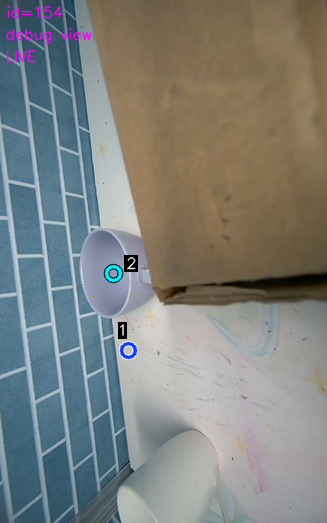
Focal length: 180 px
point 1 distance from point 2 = 161 mm
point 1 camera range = 358 mm
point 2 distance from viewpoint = 305 mm
